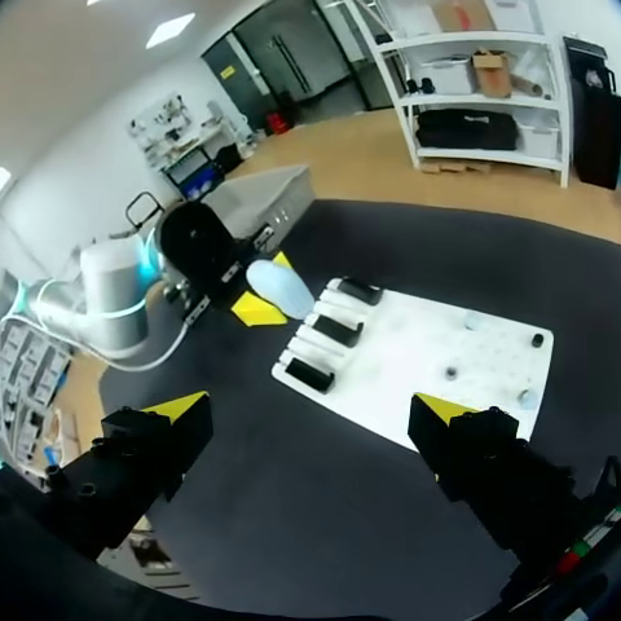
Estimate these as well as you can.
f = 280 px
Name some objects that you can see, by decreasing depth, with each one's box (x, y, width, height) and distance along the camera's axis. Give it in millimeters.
- black bag: [417, 109, 101, 41], 1452 mm
- white metal shelf: [417, 147, 146, 24], 1299 mm
- white storage box: [203, 166, 111, 84], 472 mm
- black clip: [338, 278, 45, 29], 336 mm
- black clip: [312, 316, 52, 32], 305 mm
- black clip: [286, 357, 49, 36], 282 mm
- white board: [272, 279, 282, 171], 282 mm

